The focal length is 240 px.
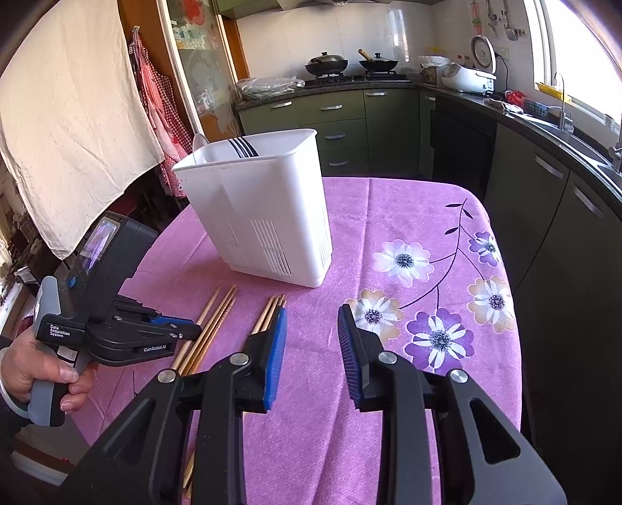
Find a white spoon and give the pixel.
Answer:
(200, 143)

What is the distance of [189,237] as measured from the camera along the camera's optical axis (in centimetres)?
40.0

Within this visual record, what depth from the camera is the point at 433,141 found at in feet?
3.973

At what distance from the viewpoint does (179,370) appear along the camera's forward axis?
0.699 feet

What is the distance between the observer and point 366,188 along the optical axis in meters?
0.403

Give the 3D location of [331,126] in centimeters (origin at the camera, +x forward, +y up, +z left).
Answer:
(150.6, 91.0, -16.3)

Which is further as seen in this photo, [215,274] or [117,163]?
[117,163]

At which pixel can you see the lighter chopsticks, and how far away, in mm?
[216,318], 260 mm

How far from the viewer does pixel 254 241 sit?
0.788 ft

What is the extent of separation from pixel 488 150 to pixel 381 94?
0.920 metres

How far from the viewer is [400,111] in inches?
53.76

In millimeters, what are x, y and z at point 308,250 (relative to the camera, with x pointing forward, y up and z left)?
(223, 5, 0)

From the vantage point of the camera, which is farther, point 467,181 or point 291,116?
point 291,116

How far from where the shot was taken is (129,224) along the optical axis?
130 mm

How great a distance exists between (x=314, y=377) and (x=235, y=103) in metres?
1.808

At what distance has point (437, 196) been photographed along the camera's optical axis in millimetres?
352

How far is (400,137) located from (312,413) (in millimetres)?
1804

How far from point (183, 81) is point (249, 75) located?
1.120m

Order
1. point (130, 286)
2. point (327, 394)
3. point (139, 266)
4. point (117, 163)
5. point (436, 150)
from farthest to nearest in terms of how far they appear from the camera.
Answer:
point (436, 150)
point (117, 163)
point (139, 266)
point (130, 286)
point (327, 394)

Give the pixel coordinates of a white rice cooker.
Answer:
(470, 74)
